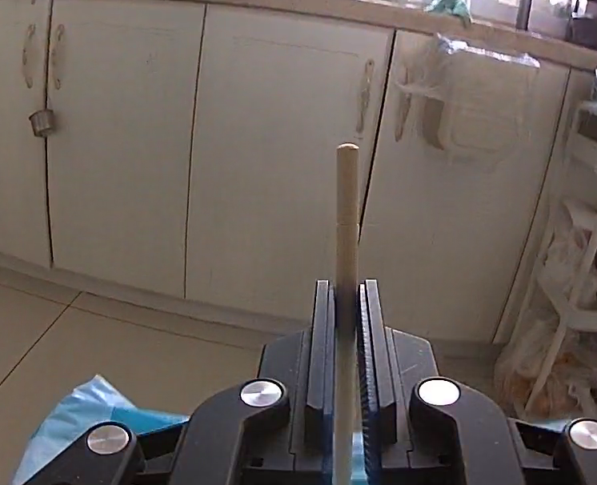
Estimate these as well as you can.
Input: farther from camera: the surface at (x=270, y=276) than the surface at (x=541, y=368)? (Y/N)
Output: Y
Input: Work out how far the surface at (x=562, y=16) is from the surface at (x=541, y=368).
Output: about 42.4 inches
Input: distance from camera to the surface at (x=202, y=203)?
Output: about 40.6 inches
Input: Which of these two is further from the camera: the surface at (x=562, y=16), the surface at (x=89, y=17)?
Output: the surface at (x=562, y=16)
Input: How far does the surface at (x=274, y=410) lie from the point of view of this shot?
Output: about 3.2 inches
Input: Can you tell how far the surface at (x=387, y=299) is from the camera?
Output: about 42.4 inches
Input: Give me the direct distance from the surface at (x=274, y=410) to the surface at (x=270, y=276).
Output: about 39.9 inches
Input: Compute the norm of the vector from the surface at (x=202, y=203) to the surface at (x=387, y=299).
Output: about 17.9 inches
